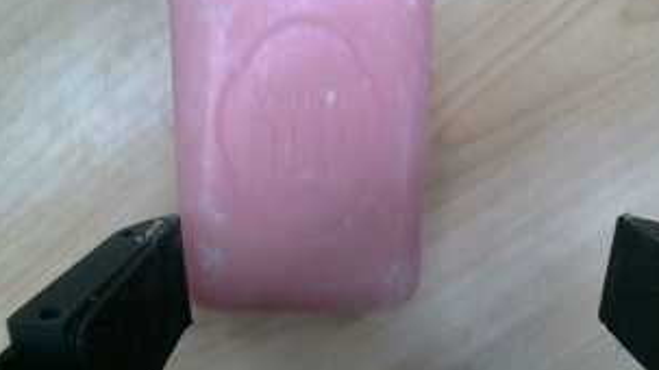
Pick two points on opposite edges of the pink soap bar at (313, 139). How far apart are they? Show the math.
Real size: about 5.0 cm
Edges: (177, 139), (427, 139)
Size in the image = 427 - 177 = 250 px
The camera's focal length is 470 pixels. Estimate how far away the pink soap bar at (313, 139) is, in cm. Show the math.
Distance from the camera = focal length * real size / size in the image = 470 * 5.0 / 250 = 9.4 cm
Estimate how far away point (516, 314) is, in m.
0.136
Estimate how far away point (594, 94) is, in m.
0.126
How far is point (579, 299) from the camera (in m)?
0.137
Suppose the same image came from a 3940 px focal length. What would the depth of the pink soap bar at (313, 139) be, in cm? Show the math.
Distance from the camera = focal length * real size / size in the image = 3940 * 5.0 / 250 = 78.8 cm
